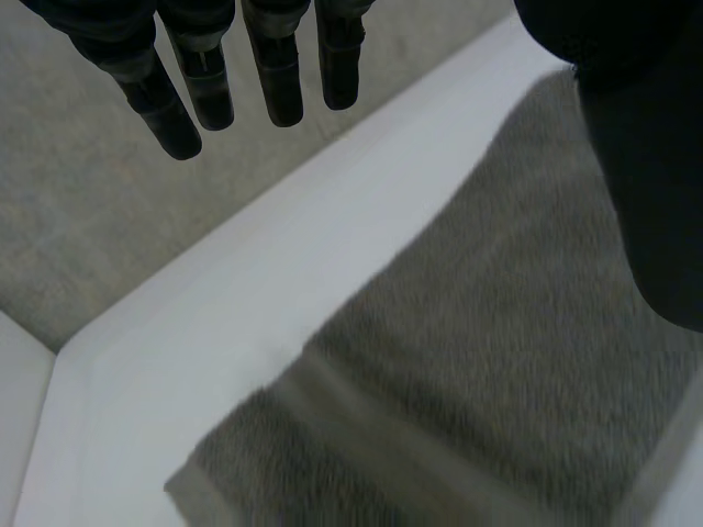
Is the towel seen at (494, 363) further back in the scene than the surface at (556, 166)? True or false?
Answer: False.
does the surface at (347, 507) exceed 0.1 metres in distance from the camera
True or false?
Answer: True.
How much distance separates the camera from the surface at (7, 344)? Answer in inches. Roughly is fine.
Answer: 22
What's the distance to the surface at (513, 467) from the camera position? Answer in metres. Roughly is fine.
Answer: 0.17
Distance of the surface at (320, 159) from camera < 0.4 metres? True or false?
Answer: False.
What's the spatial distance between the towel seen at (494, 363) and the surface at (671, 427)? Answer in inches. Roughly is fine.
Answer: 3
